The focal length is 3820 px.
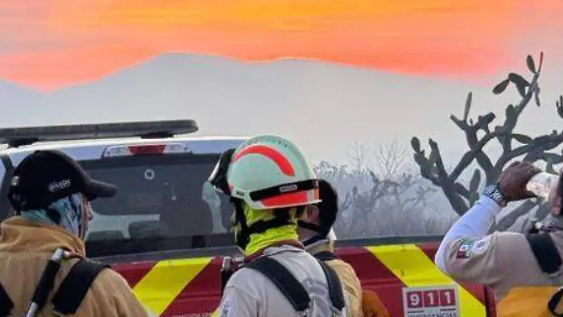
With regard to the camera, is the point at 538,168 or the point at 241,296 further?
the point at 538,168

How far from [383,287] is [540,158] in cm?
2900

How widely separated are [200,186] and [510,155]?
2718cm

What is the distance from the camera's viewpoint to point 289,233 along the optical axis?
1115 centimetres

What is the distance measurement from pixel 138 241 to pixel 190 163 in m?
0.55

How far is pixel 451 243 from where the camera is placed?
41.5 feet

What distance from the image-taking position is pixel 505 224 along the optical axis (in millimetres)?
41287

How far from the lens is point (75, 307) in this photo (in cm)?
1114

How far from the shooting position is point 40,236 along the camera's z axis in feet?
37.2

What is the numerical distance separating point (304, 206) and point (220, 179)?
0.50m

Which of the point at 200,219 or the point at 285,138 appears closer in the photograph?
the point at 285,138

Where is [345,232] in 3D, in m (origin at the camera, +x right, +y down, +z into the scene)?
(1.05, 1.23, 63.42)

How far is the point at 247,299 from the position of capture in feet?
35.8

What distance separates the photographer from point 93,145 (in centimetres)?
1631

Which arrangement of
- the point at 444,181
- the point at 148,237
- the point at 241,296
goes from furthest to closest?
1. the point at 444,181
2. the point at 148,237
3. the point at 241,296

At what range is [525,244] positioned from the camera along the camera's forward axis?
12267 millimetres

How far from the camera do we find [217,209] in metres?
16.7

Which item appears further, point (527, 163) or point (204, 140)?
point (204, 140)

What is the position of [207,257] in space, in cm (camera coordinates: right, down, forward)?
(-30, 40, 1549)

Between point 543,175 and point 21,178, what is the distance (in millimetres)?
1982

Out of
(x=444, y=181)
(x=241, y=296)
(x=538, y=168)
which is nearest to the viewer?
(x=241, y=296)

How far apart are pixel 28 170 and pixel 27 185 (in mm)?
77

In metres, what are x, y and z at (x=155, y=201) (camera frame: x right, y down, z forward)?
(-0.55, 0.19, 16.59)
